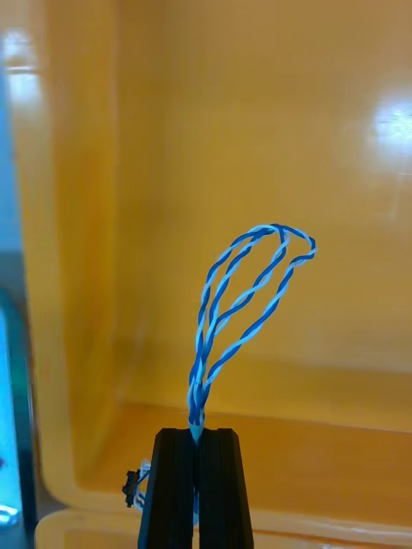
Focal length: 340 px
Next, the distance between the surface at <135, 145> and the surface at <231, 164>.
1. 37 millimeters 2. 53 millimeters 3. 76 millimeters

2

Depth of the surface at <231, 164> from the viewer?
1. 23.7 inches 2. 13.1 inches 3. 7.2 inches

3

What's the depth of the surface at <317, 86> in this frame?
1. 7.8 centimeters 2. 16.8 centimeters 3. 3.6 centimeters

2

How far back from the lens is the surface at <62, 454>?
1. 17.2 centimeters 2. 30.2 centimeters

1

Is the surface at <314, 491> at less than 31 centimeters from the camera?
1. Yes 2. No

1

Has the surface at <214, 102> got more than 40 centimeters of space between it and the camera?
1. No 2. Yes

1

